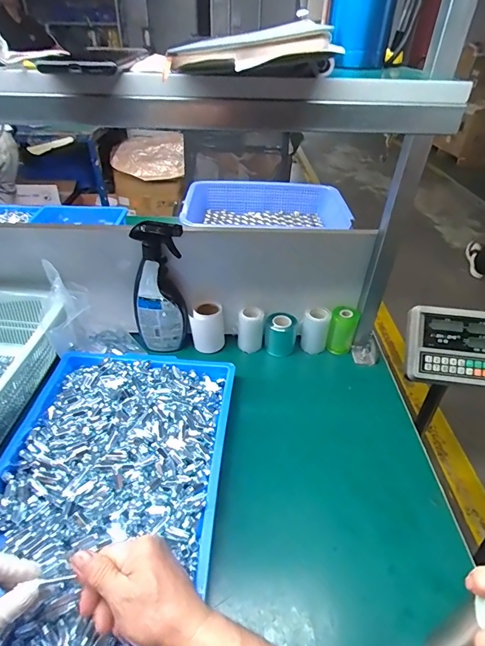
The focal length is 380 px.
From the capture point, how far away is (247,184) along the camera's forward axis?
3.140 feet

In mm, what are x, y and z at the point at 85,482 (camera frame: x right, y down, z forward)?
(-198, 202, 480)

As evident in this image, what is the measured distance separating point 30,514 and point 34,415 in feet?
0.481

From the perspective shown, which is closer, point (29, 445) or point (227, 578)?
point (227, 578)

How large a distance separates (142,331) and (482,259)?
2369mm

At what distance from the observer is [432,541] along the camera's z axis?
18.07 inches

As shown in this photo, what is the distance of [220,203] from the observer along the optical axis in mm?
943

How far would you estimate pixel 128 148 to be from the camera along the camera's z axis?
94.36 inches

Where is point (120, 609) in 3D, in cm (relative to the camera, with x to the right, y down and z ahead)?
(-10.3, 24.2, 32.0)

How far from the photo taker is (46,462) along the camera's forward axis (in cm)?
50.2

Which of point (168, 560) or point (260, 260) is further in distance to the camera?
point (260, 260)

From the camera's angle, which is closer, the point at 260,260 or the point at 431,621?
the point at 431,621

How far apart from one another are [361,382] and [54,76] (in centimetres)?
61.7

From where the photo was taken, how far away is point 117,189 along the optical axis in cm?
254.2

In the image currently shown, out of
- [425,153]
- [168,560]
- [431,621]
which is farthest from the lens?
[425,153]

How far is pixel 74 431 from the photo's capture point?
0.534m

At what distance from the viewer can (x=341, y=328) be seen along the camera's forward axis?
0.707 meters

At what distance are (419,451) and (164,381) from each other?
406 mm

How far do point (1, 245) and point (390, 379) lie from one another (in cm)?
71.1

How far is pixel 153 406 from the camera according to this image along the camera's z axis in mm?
554

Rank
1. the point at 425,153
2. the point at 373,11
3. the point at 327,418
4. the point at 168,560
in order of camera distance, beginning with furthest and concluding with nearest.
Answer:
the point at 327,418, the point at 425,153, the point at 373,11, the point at 168,560

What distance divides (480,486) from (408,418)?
1041 mm

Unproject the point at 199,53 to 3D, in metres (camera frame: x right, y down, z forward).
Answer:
(-0.037, -0.232, 0.326)
